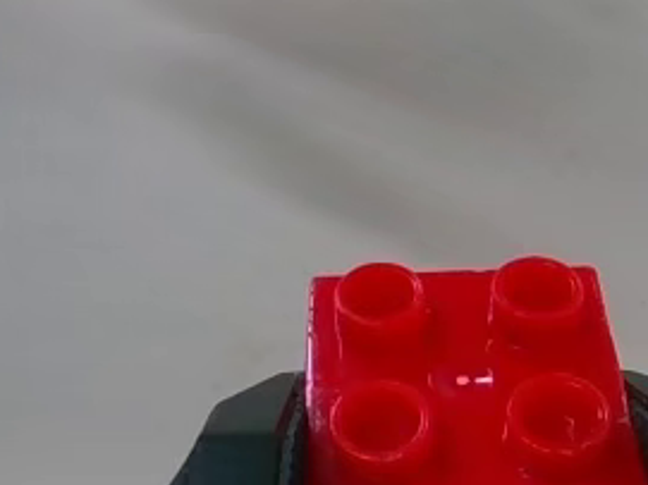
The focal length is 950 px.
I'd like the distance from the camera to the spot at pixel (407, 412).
8.1 cm

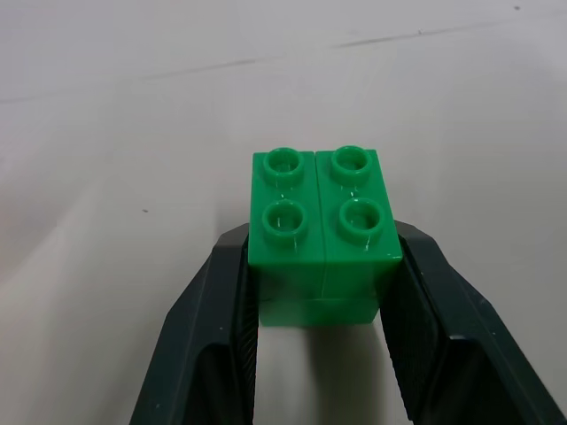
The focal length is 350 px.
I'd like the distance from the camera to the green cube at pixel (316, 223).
7.7 cm

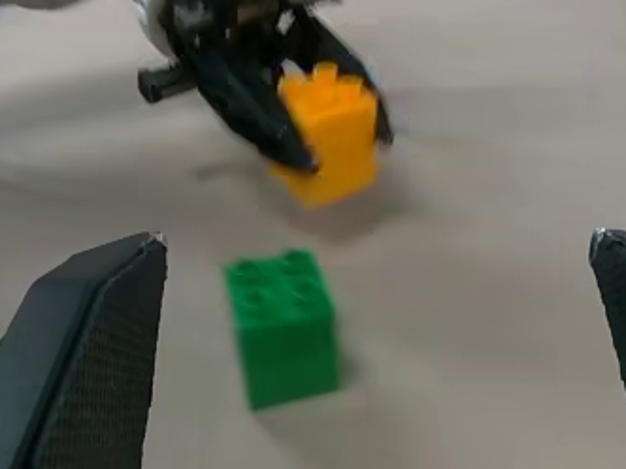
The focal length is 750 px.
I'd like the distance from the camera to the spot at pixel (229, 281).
23.1 cm

